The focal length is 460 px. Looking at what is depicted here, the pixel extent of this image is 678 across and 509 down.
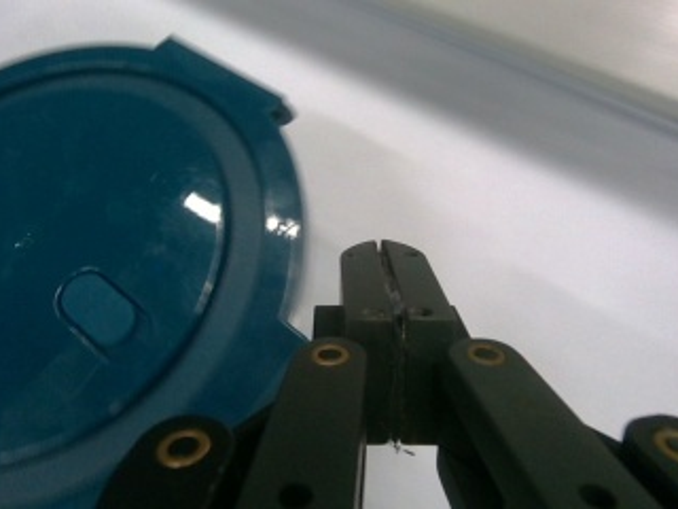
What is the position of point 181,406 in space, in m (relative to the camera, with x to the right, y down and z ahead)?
(-0.030, 0.029, 0.087)

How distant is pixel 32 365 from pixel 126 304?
0.071 ft

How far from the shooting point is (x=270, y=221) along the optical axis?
0.118 metres

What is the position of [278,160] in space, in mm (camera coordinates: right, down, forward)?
(-17, -26, 127)

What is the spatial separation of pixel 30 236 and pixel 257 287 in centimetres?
5.2

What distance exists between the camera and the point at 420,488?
5.98 inches

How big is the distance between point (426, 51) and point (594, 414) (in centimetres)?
17.8

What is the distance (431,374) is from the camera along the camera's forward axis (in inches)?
3.09

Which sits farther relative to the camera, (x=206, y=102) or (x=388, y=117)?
(x=388, y=117)

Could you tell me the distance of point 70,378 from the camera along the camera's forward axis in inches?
3.55

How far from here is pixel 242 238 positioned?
120 millimetres

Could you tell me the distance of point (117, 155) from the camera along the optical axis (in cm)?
13.1

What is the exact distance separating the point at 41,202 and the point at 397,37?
0.190m

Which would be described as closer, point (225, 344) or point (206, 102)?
point (225, 344)

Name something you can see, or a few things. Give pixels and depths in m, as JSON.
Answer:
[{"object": "lid", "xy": [73, 287], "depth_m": 0.096}]

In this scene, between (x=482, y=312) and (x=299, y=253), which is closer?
(x=299, y=253)

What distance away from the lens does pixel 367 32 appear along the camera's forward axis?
23.9 cm

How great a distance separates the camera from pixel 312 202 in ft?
0.662
